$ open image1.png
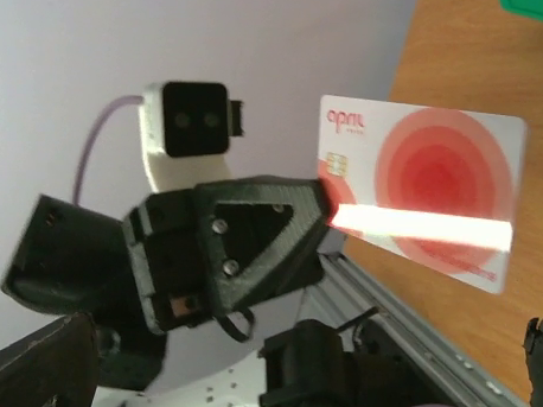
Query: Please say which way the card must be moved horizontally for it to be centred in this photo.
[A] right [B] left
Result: B
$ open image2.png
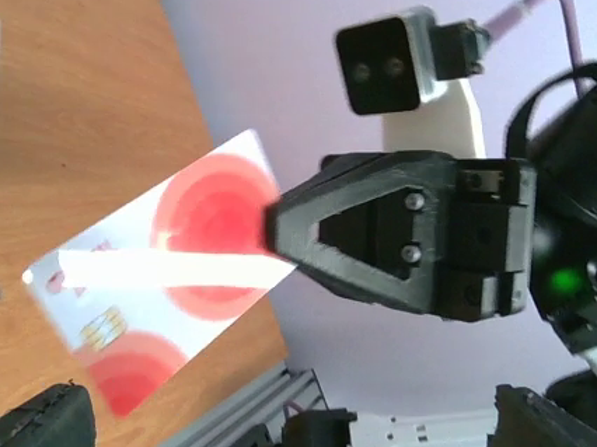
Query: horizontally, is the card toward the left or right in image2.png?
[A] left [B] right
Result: A
